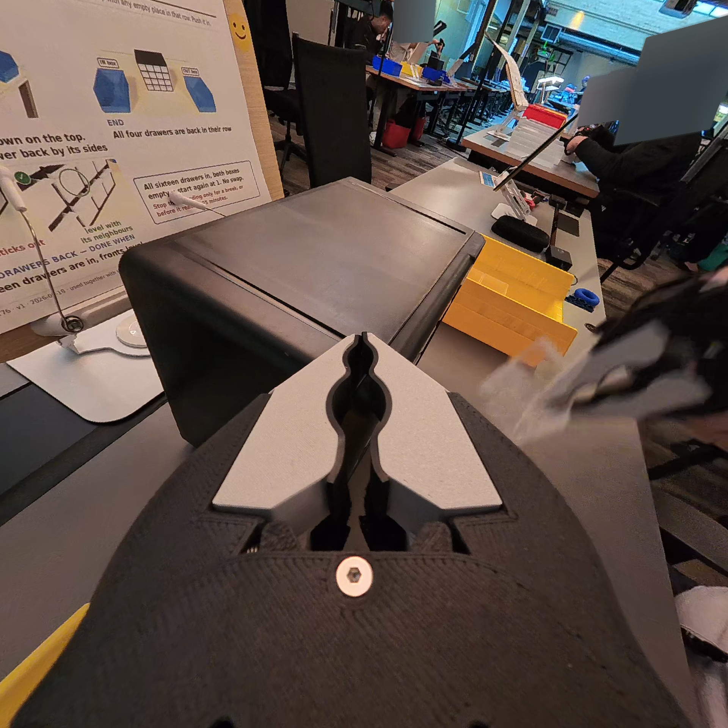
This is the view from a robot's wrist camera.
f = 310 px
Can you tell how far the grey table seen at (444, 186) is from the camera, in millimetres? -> 1272 mm, roughly.
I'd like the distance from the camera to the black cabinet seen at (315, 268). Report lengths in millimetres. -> I'd estimate 190 mm.
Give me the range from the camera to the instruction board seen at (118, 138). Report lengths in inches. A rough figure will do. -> Somewhere near 9 in.
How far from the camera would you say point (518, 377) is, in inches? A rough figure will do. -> It's roughly 19 in from the lens.
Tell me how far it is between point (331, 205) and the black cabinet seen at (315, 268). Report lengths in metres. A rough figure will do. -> It's about 0.10 m.
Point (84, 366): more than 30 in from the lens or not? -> no
